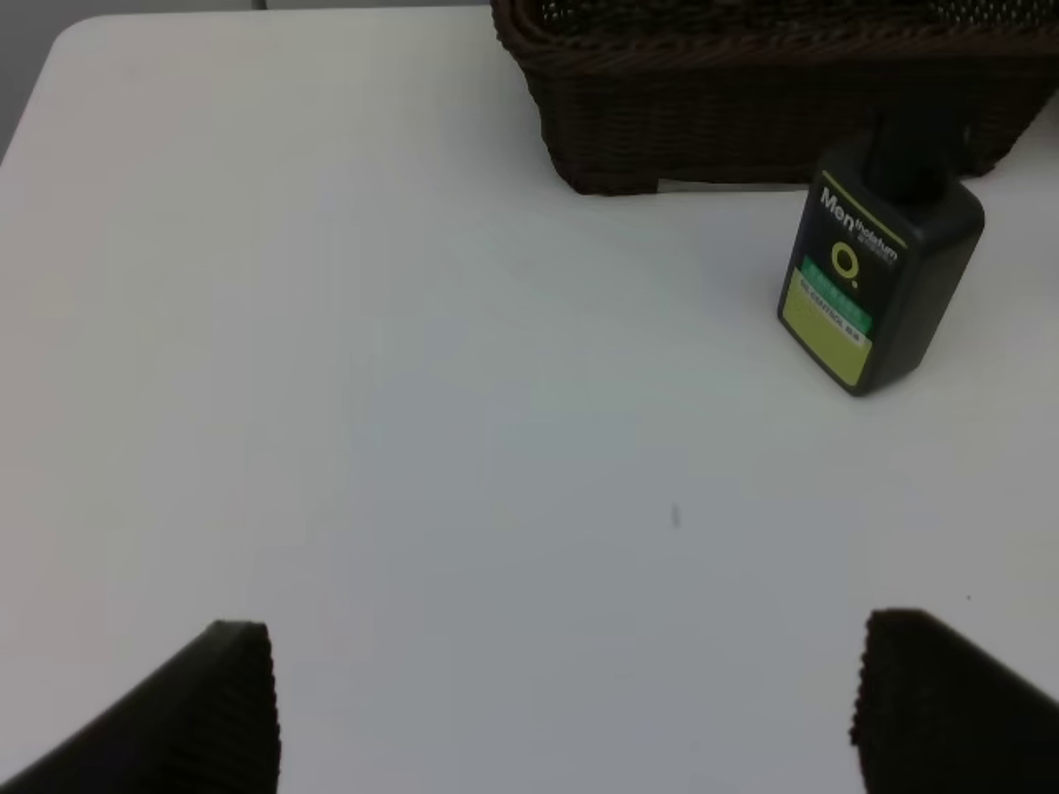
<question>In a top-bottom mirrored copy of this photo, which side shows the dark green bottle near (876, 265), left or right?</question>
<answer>Right.</answer>
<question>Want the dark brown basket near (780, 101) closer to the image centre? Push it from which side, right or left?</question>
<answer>Right.</answer>
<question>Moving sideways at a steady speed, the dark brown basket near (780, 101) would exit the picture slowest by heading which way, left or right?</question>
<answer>Left.</answer>
